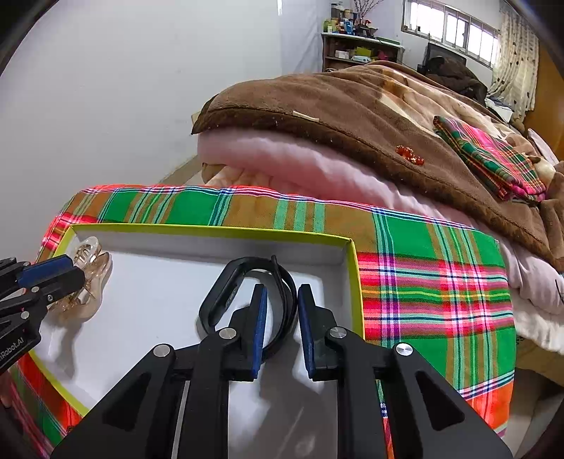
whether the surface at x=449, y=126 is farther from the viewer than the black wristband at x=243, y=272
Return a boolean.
True

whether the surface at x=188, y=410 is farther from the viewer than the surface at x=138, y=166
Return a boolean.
False

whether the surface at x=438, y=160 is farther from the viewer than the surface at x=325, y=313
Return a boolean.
True

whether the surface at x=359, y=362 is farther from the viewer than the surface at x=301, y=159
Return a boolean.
False

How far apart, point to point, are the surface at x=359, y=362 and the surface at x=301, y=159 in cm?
25.9 centimetres.

